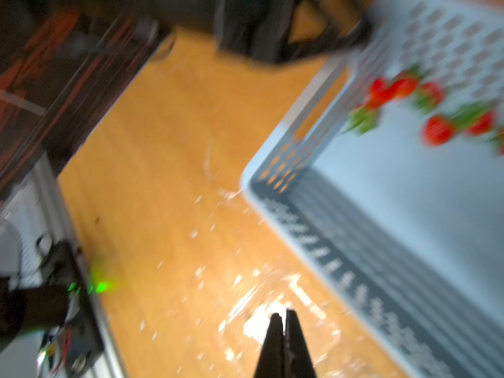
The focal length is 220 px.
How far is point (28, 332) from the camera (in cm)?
30.3
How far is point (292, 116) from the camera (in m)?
0.19
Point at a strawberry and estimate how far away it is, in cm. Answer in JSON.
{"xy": [440, 129], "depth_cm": 21.8}
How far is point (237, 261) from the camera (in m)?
0.28
